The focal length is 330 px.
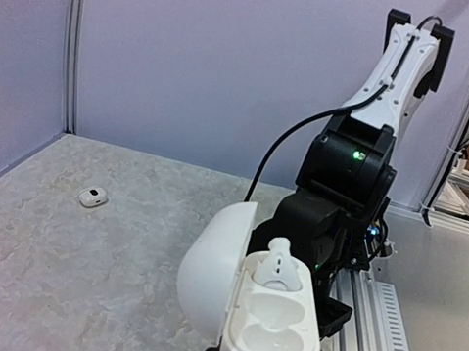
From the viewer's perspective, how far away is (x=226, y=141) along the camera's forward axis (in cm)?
83.6

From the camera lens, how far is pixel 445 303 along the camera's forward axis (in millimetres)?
509

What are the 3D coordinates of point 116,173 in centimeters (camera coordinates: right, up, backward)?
(-26.2, 0.6, -71.4)

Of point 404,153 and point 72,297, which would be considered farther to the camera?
point 404,153

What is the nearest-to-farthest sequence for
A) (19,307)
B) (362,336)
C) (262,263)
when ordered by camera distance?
1. (262,263)
2. (19,307)
3. (362,336)

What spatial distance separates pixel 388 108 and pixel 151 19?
2.110 ft

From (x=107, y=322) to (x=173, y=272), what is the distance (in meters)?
0.14

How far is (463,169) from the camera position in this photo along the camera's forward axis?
1.16 metres

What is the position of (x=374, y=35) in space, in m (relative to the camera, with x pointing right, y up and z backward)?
(0.305, 0.316, -0.653)

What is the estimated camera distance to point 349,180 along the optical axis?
287 mm

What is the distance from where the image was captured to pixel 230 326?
73mm

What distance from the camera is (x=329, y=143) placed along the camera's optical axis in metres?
0.30

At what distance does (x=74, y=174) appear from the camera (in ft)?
2.21

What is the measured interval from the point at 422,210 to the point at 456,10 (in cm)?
52.9

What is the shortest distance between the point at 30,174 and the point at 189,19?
19.62 inches

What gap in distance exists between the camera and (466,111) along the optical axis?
66.2 centimetres

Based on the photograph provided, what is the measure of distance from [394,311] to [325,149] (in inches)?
14.22

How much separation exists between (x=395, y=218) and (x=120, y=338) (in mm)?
677

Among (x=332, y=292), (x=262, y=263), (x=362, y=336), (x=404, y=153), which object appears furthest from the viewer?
(x=404, y=153)

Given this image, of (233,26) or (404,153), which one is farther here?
(404,153)

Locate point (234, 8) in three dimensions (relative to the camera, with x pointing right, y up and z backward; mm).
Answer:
(-5, 379, -693)

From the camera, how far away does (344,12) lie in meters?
0.65

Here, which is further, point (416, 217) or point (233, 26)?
point (416, 217)
